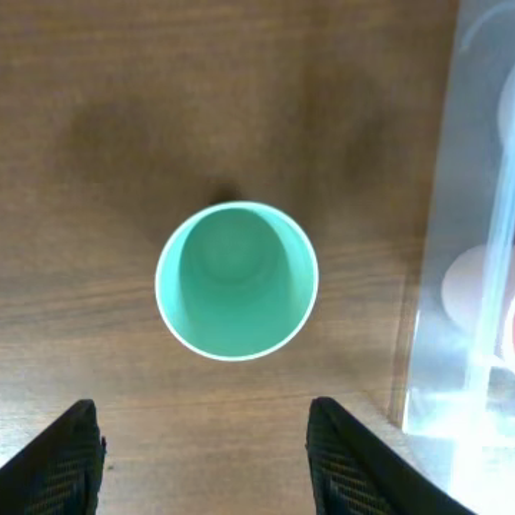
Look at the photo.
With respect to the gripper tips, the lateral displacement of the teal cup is 2 cm to the right.
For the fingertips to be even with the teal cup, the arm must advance 20 cm.
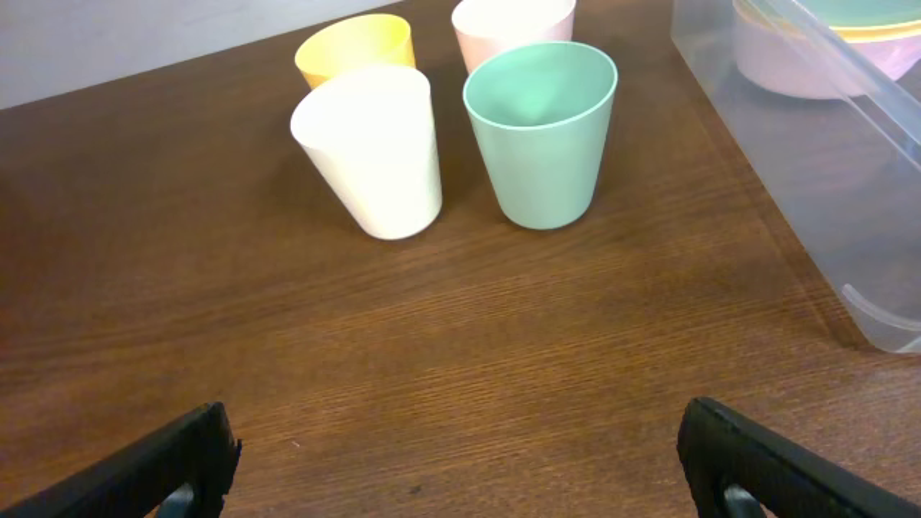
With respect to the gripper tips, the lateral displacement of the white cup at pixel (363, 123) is 6 cm to the left.
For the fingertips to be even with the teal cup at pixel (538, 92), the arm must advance 22 cm.
